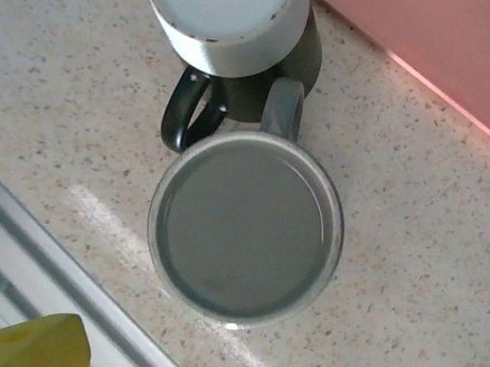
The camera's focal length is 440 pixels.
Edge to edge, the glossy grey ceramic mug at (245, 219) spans 0.073 meters.
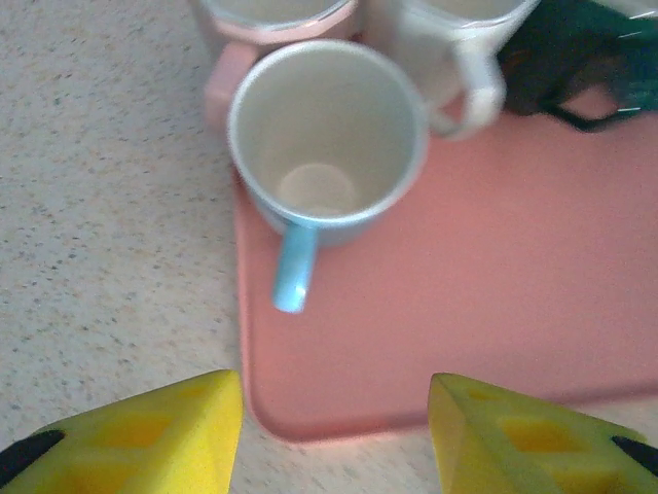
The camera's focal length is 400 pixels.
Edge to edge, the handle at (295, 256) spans 0.014 meters.
